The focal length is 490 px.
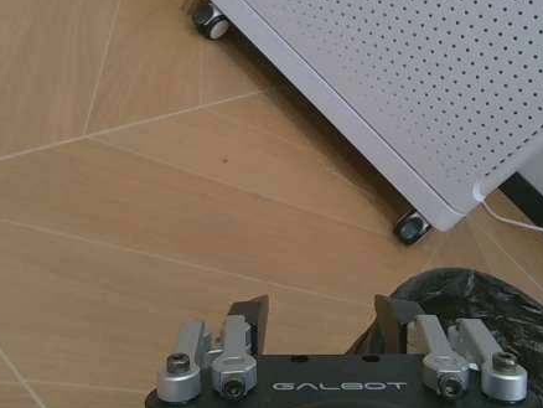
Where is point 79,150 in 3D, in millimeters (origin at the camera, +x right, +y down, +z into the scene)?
(-208, -58, 544)

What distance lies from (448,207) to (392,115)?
0.158 m

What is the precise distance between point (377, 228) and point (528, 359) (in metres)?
0.439

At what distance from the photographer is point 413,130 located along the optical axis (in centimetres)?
69.3

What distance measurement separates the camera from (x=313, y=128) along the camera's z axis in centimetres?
84.0

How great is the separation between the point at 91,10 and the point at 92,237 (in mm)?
400

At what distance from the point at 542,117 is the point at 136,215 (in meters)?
0.505

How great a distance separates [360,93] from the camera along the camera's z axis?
2.361 ft

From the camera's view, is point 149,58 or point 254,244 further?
point 149,58

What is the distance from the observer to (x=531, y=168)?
1072 millimetres

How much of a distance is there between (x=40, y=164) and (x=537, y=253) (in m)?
0.958

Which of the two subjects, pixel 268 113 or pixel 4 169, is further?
pixel 268 113

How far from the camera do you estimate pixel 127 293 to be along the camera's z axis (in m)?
0.465

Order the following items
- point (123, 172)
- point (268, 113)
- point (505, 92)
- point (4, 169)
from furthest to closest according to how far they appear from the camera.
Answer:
point (268, 113) > point (505, 92) > point (123, 172) > point (4, 169)

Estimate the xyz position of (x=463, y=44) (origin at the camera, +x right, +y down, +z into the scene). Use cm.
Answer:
(24.9, -20.8, 61.8)

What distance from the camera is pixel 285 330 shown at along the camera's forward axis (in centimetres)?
53.4

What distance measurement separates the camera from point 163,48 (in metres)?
0.753

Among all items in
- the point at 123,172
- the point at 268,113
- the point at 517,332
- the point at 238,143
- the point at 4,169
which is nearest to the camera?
the point at 517,332

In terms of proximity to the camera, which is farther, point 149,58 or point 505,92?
point 149,58

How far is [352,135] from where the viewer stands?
751 millimetres

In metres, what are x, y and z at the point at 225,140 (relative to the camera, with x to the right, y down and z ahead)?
(-0.065, -0.089, 0.692)

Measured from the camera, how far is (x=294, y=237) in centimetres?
63.8

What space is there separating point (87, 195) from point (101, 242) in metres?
0.058
